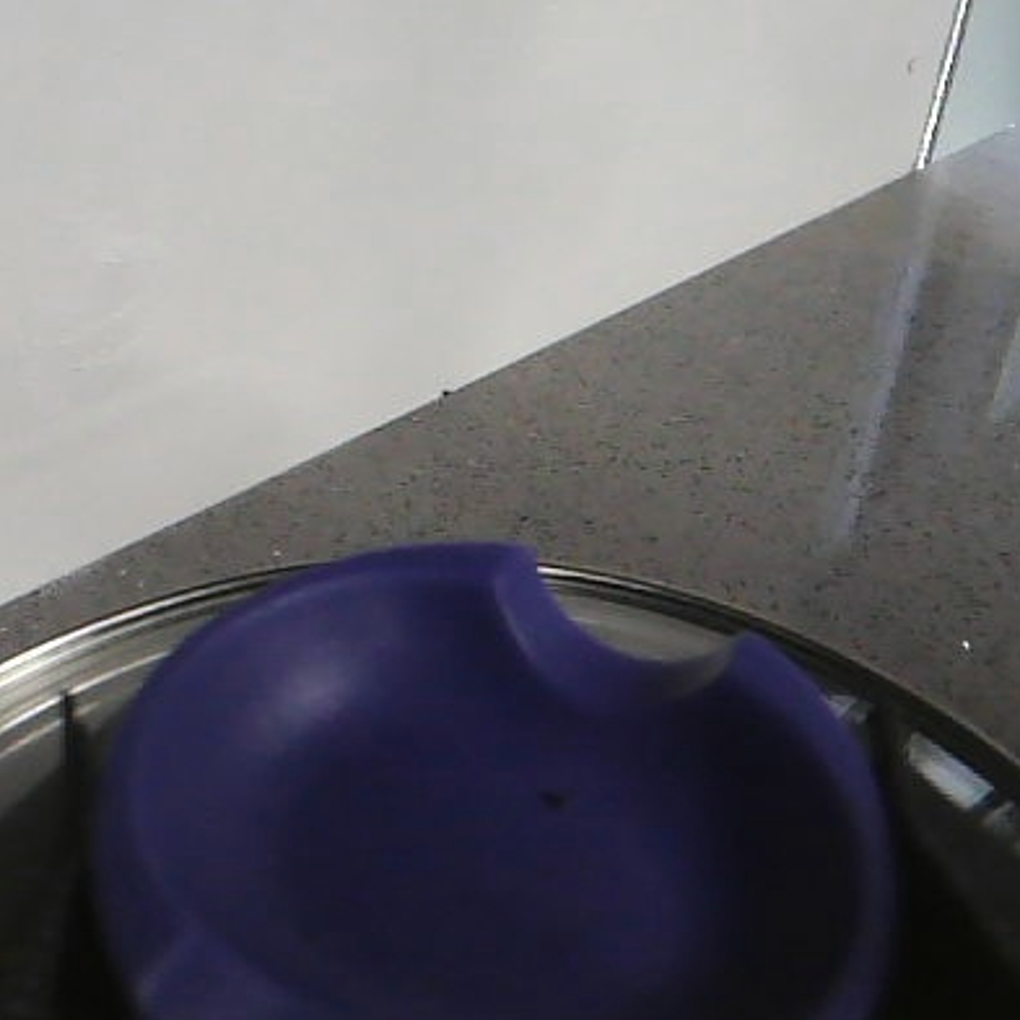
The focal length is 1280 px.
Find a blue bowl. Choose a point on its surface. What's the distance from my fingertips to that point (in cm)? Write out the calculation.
Where the fingertips would meet: at (492, 807), depth ≈ 11.6 cm
Blue bowl: at (439, 857), depth ≈ 10.2 cm
Forward = object depth - fingertip depth = 10.2 - 11.6 = -1.4 cm
Right of the fingertips ≈ -0.4 cm
Down from the fingertips ≈ 0.0 cm
Distance = √(forward² + right² + down²) = √((-1.4)² + (-0.4)² + 0.0²) = 1.5 cm
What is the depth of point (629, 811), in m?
0.10
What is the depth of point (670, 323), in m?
0.53
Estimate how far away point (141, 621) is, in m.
0.20
